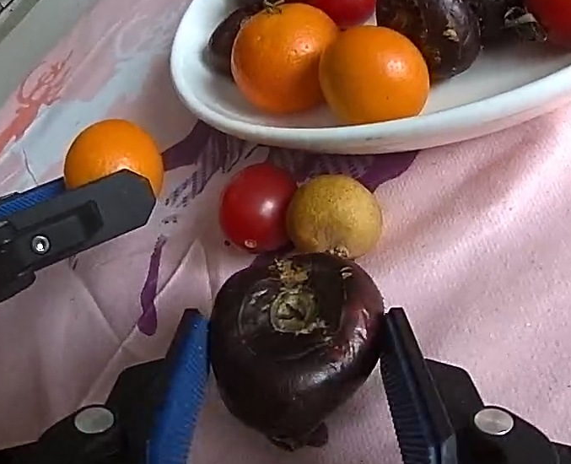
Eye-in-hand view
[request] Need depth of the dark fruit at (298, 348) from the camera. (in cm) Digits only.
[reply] 11.4
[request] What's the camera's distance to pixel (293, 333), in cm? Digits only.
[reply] 11.6
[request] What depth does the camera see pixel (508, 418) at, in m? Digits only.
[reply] 0.076
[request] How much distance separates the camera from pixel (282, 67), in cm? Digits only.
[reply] 18.2
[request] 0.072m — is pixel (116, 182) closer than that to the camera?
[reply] nope
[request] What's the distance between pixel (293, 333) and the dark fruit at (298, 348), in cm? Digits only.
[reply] 0.4
